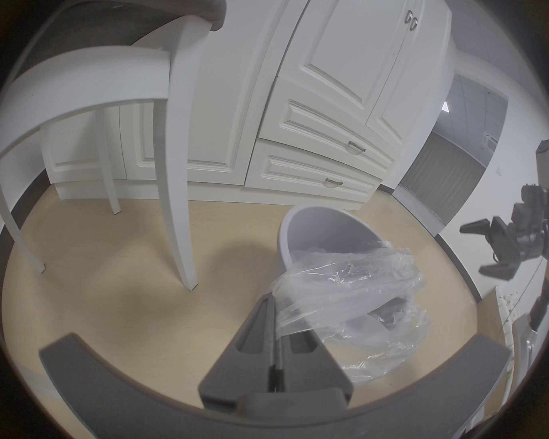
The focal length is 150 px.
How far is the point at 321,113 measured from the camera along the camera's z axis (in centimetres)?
39.4

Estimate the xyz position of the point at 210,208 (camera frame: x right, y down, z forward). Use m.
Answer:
(-0.228, -0.042, 0.506)

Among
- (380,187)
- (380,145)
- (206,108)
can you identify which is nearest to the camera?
(206,108)

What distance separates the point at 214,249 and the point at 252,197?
268 mm

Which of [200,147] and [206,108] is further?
[200,147]

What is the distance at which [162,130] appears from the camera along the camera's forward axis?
0.093 m

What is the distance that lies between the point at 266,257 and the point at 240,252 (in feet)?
0.265

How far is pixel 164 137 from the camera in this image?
96 mm

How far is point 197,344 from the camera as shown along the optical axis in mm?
214

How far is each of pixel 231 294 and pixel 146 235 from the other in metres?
0.294

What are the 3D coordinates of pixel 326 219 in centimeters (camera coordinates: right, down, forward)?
(10.0, -0.1, 27.5)

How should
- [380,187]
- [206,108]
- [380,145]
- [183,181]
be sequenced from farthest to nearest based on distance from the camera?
[380,187], [380,145], [206,108], [183,181]

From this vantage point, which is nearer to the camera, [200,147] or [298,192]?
[200,147]

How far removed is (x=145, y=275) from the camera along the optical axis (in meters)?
0.268

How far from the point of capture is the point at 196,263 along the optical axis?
1.123 feet

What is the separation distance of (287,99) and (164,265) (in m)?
0.545

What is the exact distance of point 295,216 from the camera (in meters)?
0.212

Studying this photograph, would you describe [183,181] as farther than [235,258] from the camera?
No

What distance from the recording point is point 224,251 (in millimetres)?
400

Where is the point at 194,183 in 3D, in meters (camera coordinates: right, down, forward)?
(-0.269, -0.122, 0.455)

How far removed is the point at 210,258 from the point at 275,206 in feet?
1.183

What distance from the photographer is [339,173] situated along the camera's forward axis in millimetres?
612

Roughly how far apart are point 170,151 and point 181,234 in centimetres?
11.4
